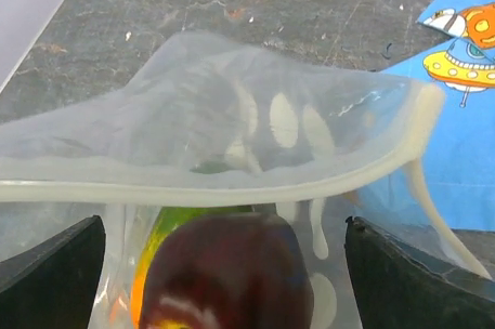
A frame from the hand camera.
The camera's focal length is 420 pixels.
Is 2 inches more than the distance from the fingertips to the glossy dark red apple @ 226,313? yes
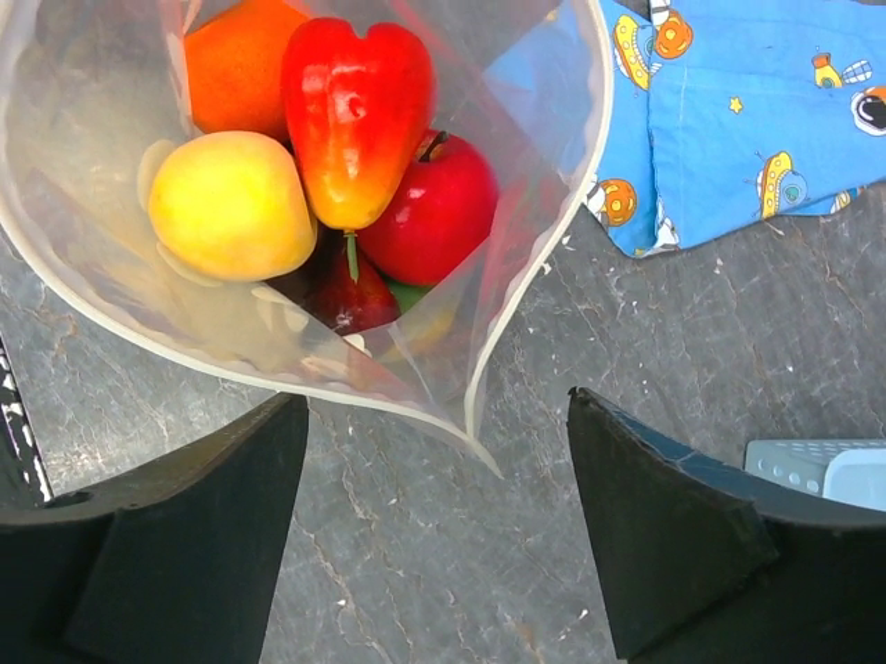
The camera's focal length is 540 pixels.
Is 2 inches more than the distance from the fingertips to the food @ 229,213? no
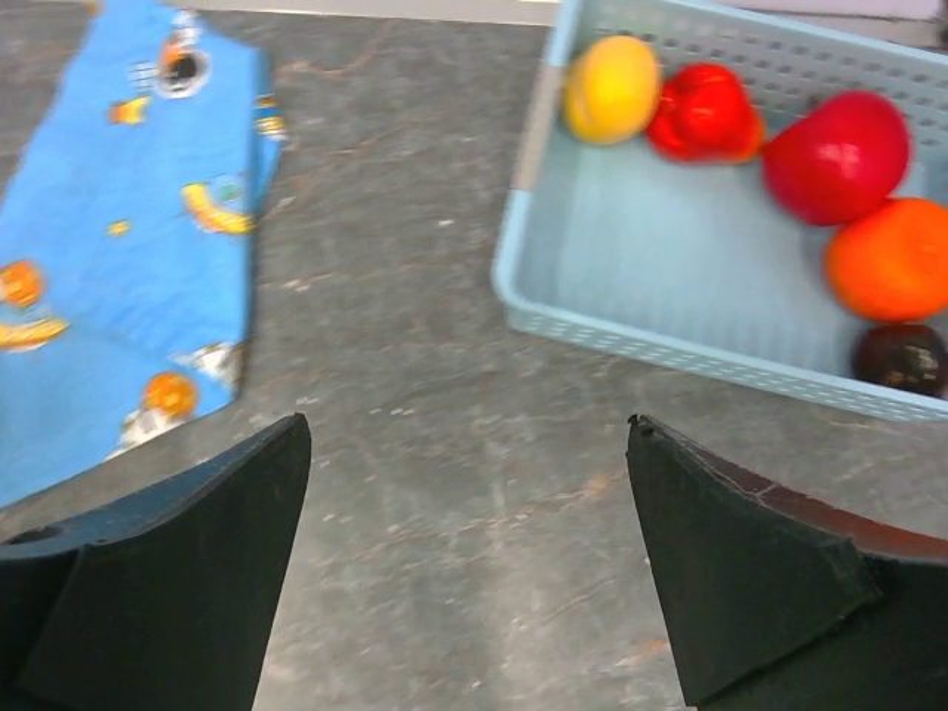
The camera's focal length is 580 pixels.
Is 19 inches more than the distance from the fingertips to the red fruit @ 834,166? yes
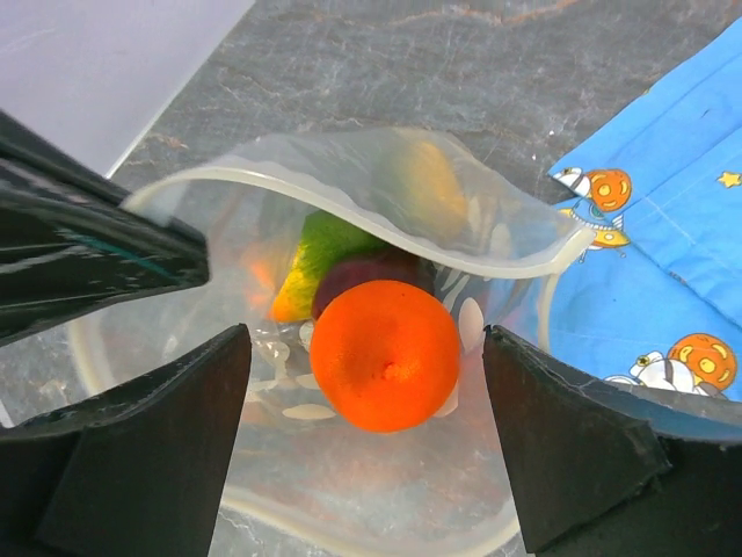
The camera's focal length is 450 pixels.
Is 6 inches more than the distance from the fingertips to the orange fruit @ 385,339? yes
